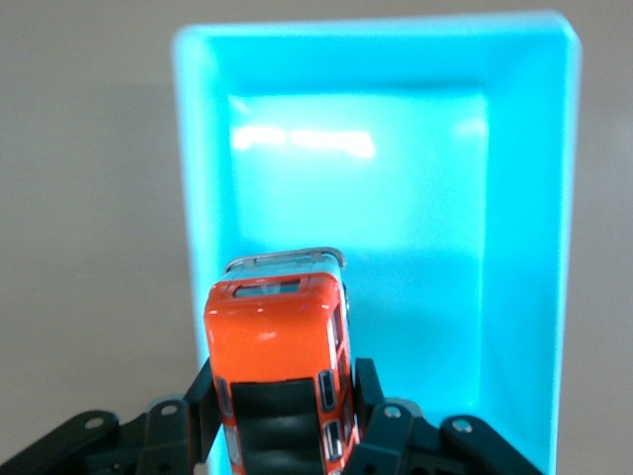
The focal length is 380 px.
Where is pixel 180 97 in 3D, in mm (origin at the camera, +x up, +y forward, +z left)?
(123, 332, 121)

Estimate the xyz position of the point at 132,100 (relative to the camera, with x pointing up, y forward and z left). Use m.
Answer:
(0.121, 0.331, 0.163)

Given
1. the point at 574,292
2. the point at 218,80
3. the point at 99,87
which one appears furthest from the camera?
the point at 574,292

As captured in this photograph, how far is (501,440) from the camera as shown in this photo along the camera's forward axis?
101 millimetres

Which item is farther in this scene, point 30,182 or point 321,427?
point 30,182

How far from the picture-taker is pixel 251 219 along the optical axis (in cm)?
34.3

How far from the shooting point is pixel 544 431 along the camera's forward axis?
0.27 metres

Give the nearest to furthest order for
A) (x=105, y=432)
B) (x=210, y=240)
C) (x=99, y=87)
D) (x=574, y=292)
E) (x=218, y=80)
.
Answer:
(x=105, y=432) < (x=210, y=240) < (x=218, y=80) < (x=99, y=87) < (x=574, y=292)

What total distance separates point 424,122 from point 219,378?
28.8cm

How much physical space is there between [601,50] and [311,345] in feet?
1.27

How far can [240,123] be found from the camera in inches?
13.12

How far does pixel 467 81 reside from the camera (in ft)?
1.03

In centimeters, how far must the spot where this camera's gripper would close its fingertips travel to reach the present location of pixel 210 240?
13.7

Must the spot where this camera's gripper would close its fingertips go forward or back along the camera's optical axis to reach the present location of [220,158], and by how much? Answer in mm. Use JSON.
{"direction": "forward", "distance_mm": 135}

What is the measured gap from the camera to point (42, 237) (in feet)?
1.12

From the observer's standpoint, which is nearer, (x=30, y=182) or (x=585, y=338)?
(x=30, y=182)

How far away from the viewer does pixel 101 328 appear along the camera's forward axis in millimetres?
351

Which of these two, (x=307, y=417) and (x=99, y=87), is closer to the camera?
(x=307, y=417)

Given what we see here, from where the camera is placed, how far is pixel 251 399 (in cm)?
12.2

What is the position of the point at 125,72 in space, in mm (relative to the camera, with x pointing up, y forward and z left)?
(144, 329, 168)

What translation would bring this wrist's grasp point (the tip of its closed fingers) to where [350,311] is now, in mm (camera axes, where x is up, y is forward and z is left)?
(-7, 189, -40)

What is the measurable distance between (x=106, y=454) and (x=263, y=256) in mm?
86

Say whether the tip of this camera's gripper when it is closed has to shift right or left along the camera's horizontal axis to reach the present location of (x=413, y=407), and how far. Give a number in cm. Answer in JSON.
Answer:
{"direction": "right", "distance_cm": 4.2}

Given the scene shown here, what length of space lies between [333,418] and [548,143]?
0.23m

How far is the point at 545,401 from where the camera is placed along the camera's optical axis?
0.26 metres

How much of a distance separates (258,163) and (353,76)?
0.354 ft

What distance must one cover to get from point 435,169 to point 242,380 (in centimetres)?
27.6
